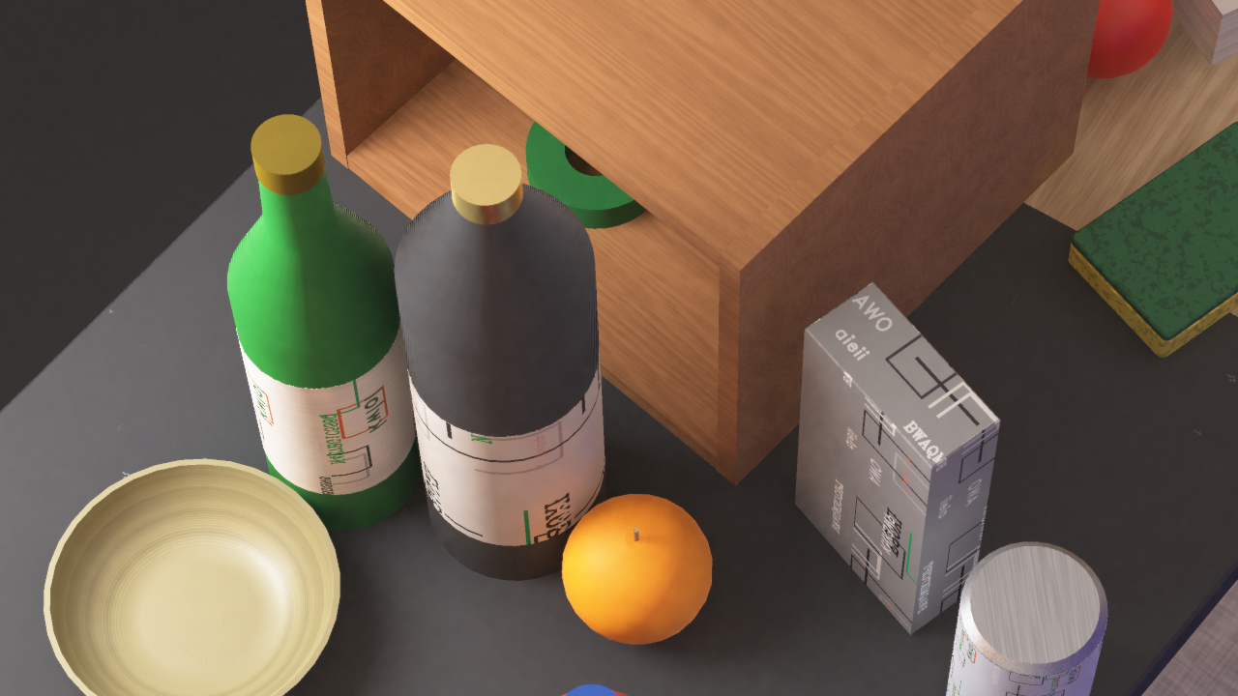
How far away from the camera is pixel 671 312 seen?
6.054 feet

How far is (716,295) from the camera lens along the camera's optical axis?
1850mm

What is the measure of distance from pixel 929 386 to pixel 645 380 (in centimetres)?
23.1

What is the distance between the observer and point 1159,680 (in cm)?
266.8

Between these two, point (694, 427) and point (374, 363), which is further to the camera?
point (694, 427)

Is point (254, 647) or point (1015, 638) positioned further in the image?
point (254, 647)

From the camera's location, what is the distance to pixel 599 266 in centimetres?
185.9

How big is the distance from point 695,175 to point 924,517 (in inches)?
7.32

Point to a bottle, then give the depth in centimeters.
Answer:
[322, 338], 163.8 centimeters

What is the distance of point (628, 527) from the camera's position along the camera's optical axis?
1730 millimetres

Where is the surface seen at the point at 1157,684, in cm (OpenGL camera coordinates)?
(39.1, -24.5, -266.6)

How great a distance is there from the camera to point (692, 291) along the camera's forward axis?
1851mm

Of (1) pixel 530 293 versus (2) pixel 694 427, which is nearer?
(1) pixel 530 293

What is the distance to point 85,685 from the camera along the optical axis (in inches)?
68.18

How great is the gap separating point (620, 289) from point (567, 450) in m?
0.182

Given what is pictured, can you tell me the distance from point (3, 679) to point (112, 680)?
5.7cm

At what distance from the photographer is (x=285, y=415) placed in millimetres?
1705

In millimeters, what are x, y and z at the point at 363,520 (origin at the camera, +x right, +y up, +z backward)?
(-125, -85, -1799)
